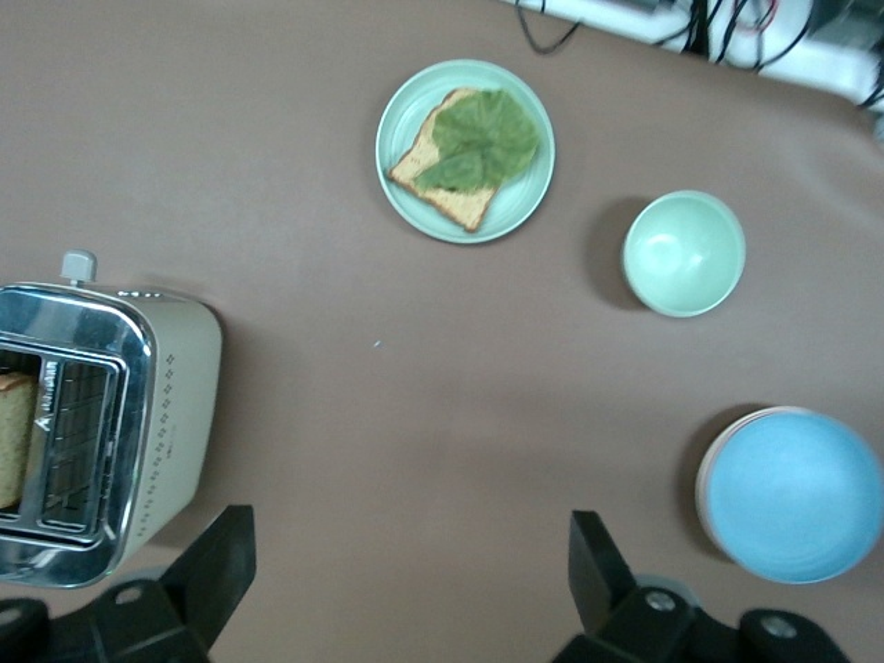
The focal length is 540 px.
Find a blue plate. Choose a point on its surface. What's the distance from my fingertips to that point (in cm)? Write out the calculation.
Where the fingertips would meet: pixel (412, 539), depth: about 16.4 cm
Blue plate: pixel (790, 484), depth: about 65.0 cm
Ahead = object depth - fingertip depth = 65.0 - 16.4 = 48.6 cm
Right of the fingertips: about 43.2 cm
Down from the fingertips: about 11.7 cm
Straight-line distance = sqrt(ahead^2 + right^2 + down^2) = sqrt(48.6^2 + 43.2^2 + 11.7^2) = 66.1 cm
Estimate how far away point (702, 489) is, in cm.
63.5
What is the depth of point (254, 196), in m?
0.60
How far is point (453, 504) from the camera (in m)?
0.64
